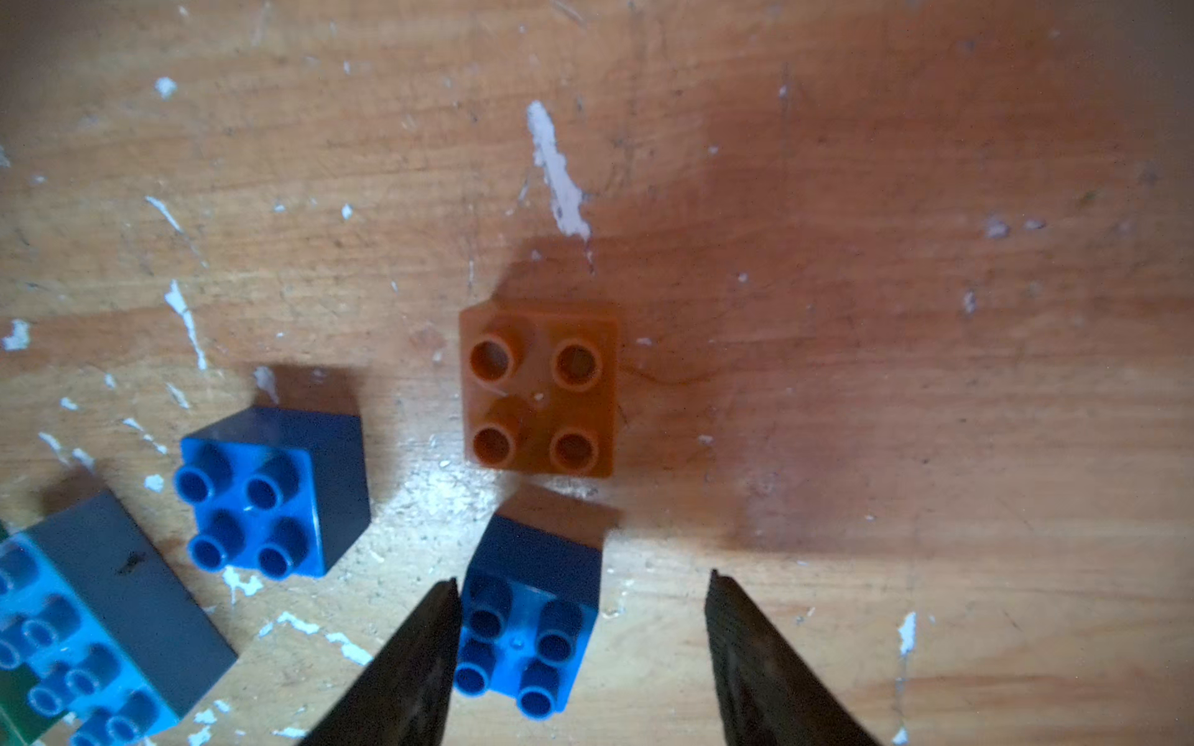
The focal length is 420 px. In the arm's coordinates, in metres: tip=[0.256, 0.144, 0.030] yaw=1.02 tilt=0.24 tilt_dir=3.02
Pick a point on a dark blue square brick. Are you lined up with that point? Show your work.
Dark blue square brick: at (271, 472)
Spot straight below the gripper: (587, 601)
Offset right in the image ~ -0.068 m
Offset up in the image ~ 0.029 m
Image right, in the arm's axes = (cos(yaw), sin(yaw)) = (cos(1.02), sin(1.02)) = (0.523, 0.852)
Image up, in the arm's axes = (-sin(yaw), cos(yaw)) = (-0.852, 0.523)
Move = offset right * image right + offset up * image up = -0.068 * (0.523, 0.852) + 0.029 * (-0.852, 0.523) = (-0.060, -0.043) m
Goal = tip + move = (0.256, 0.144) + (-0.060, -0.043) = (0.196, 0.101) m
Distance to move = sqrt((-0.060)**2 + (-0.043)**2) = 0.074 m
Lined up (within 0.02 m)? 0.074 >= 0.02, so no
